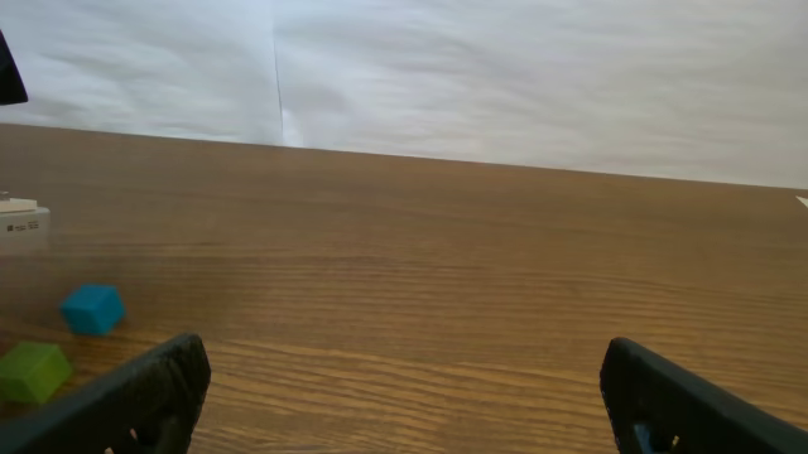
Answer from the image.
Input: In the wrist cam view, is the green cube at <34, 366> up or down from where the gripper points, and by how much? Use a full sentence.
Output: The gripper's vertical error to the green cube at <34, 366>, expressed in its own frame, is 0.121 meters down.
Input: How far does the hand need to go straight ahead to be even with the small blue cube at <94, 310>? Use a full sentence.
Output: To be level with the small blue cube at <94, 310>, the gripper must still advance 0.163 meters.
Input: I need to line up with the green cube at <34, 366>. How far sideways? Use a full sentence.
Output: Seen from the wrist camera, the green cube at <34, 366> is offset from the fingertips by 0.231 meters to the left.
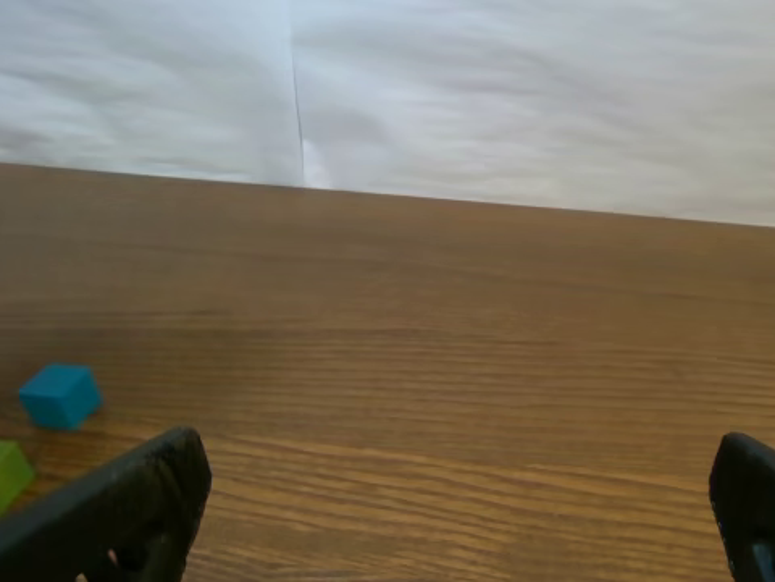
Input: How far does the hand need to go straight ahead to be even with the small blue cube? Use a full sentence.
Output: To be level with the small blue cube, the gripper must still advance 0.163 meters.
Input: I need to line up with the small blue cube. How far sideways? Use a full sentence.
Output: Seen from the wrist camera, the small blue cube is offset from the fingertips by 0.233 meters to the left.
